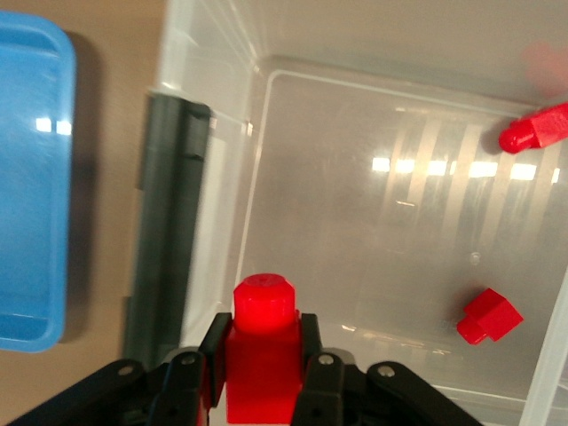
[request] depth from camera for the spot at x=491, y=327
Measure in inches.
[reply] I'd say 13.4 inches.
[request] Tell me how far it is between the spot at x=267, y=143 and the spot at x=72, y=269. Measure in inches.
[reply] Somewhere around 9.9 inches.
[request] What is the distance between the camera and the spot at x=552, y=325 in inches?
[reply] Roughly 14.8 inches.
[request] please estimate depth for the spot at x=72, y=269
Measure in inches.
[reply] 14.6 inches.
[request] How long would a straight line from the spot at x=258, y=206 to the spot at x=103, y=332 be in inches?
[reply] It comes to 8.9 inches.
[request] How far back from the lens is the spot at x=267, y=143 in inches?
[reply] 13.7 inches.
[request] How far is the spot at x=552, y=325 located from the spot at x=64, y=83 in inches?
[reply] Roughly 22.0 inches.
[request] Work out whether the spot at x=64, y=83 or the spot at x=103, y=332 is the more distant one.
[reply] The spot at x=103, y=332 is the farther one.
